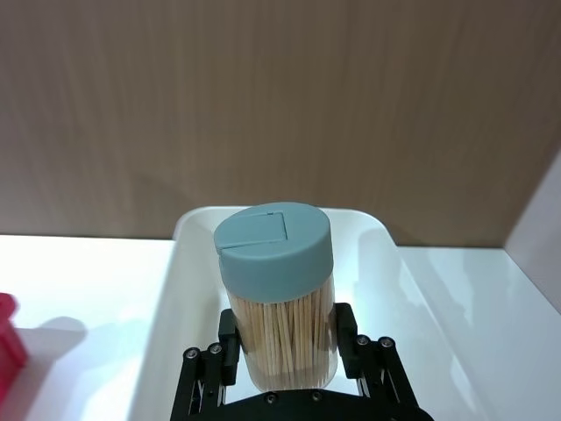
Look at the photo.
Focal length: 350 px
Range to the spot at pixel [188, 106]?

0.360 metres

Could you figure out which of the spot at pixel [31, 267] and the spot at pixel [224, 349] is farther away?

The spot at pixel [31, 267]

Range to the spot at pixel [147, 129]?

0.374 metres

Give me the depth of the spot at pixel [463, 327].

0.376 metres

